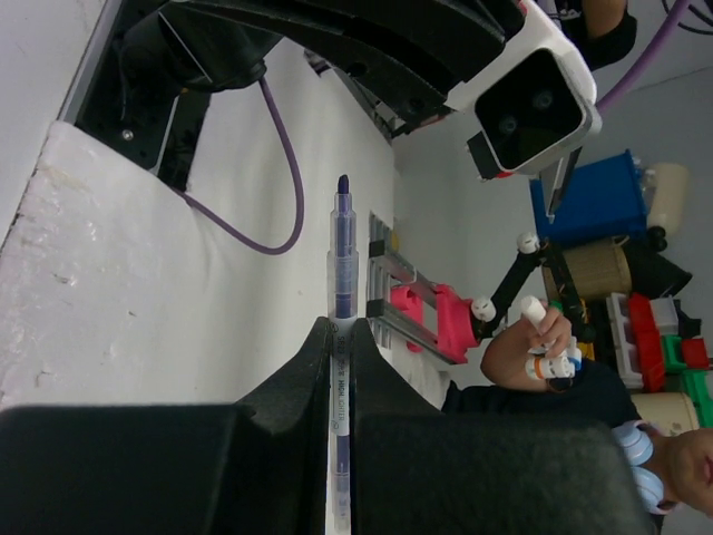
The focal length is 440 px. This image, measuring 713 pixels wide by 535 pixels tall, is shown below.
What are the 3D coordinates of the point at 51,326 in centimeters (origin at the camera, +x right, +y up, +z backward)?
(-22.0, -3.9, -30.4)

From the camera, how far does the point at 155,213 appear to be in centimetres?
39.7

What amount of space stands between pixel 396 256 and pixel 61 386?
1.949 feet

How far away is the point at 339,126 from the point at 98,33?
0.434 meters

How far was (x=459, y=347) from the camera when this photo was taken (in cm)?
102.0

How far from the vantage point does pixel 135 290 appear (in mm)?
366

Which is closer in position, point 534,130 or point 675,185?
point 534,130

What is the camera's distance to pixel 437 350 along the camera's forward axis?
982 mm

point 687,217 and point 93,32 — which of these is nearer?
point 93,32

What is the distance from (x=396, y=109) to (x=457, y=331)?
0.864 metres

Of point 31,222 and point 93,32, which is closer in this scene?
point 31,222

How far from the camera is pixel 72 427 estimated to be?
0.112 ft

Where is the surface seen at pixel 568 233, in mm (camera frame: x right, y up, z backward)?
(1131, 206, -2382)

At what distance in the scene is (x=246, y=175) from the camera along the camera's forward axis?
20.53 inches

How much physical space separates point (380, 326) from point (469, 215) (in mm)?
1919

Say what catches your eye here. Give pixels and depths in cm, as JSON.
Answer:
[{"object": "thin blue pen", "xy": [342, 258], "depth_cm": 13.0}]

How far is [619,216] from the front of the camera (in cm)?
227.6

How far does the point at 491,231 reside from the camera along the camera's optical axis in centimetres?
246.8
